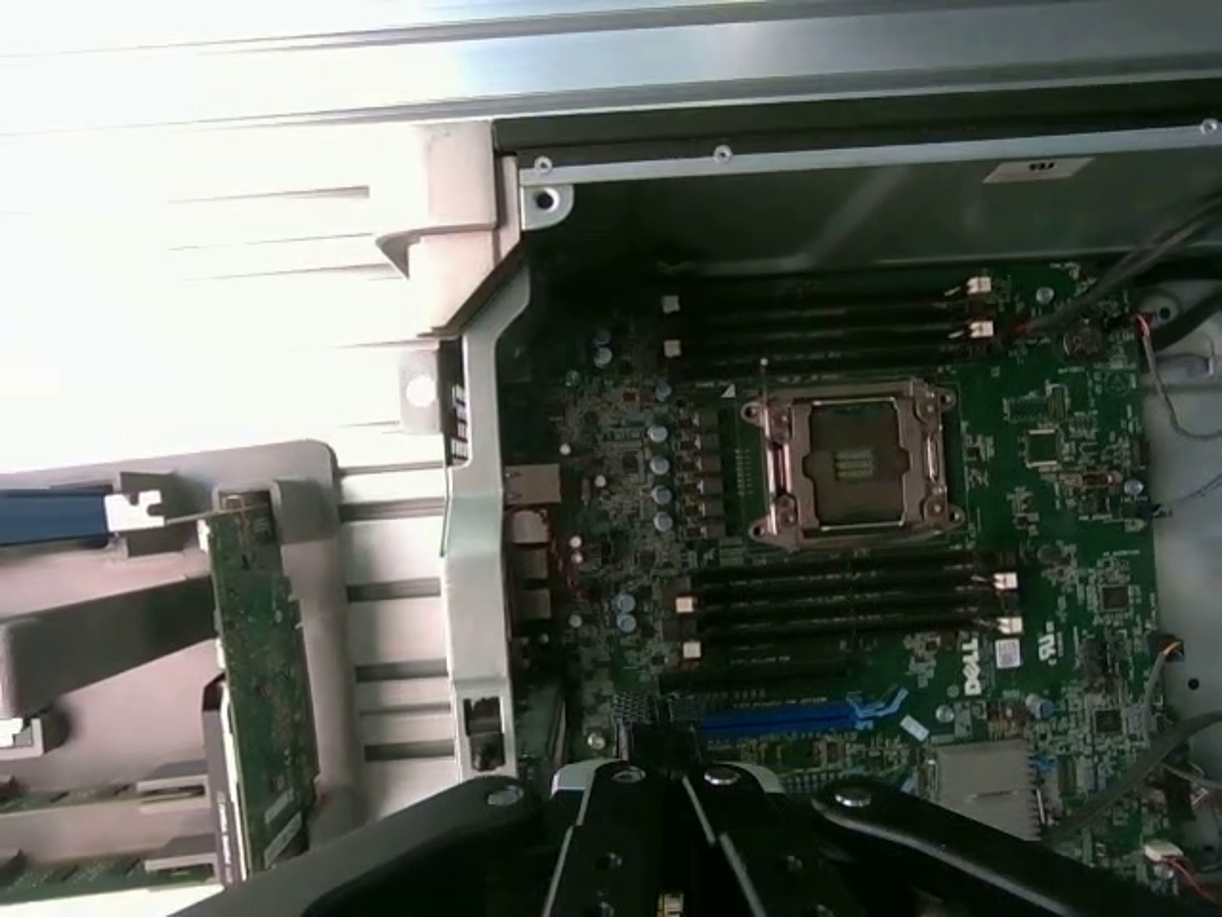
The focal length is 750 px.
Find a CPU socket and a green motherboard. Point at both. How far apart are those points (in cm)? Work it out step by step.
CPU socket: at (854, 467), depth ≈ 35.2 cm
Green motherboard: at (944, 639), depth ≈ 35.3 cm
Offset in the image plane ≈ 9.2 cm
Depth offset = 35.3 − 35.2 = 0.1 cm
Straight-line distance = √(offset in the image plane² + depth offset²) = √(9.2² + 0.1²) = 9.2 cm
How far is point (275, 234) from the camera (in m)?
0.373
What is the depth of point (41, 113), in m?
0.374
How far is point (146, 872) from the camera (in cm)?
34.5
